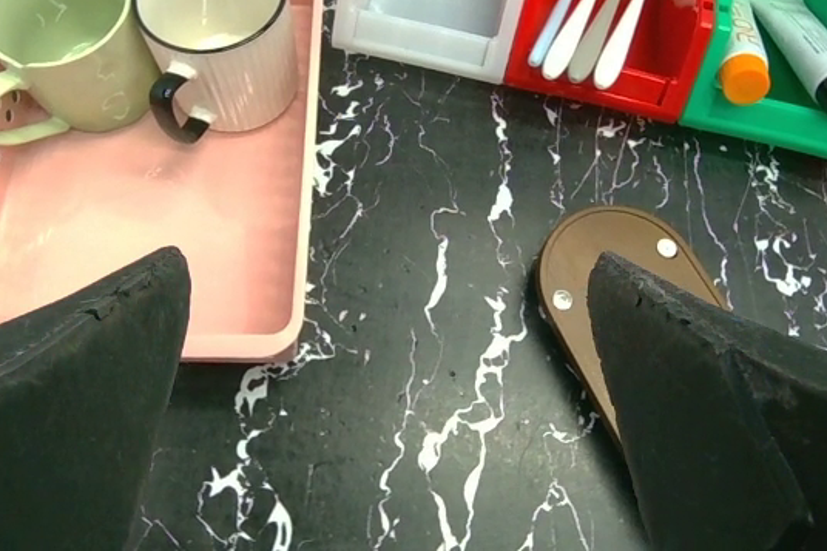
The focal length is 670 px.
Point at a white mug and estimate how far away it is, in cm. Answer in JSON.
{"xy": [212, 11], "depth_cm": 41.7}
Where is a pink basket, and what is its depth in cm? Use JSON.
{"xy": [13, 223], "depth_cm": 40.9}
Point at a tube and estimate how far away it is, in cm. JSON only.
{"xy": [826, 68], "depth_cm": 43.0}
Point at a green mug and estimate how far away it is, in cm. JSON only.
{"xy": [53, 11], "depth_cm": 41.6}
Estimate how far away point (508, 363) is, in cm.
39.3
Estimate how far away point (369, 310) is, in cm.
40.2
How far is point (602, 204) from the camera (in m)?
0.444
